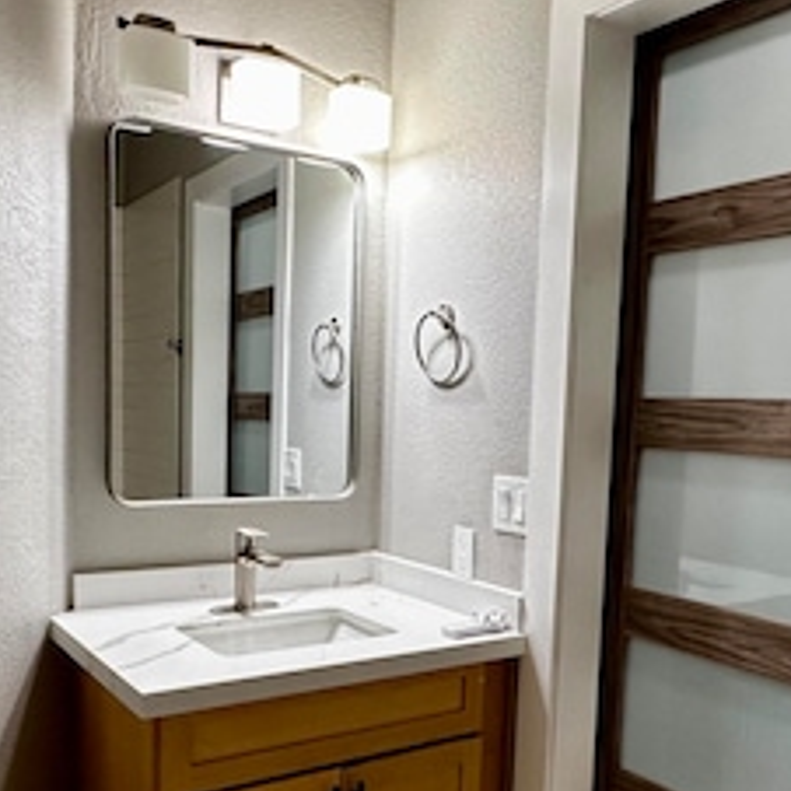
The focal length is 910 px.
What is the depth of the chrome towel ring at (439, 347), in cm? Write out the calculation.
Edges: (443, 303), (443, 391)
Physical size ≈ 19.4 cm
Size in pixels = 391 - 303 = 88 px
Depth = focal length · physical size / size in pixels = 910 · 19.4 / 88 = 200.6 cm
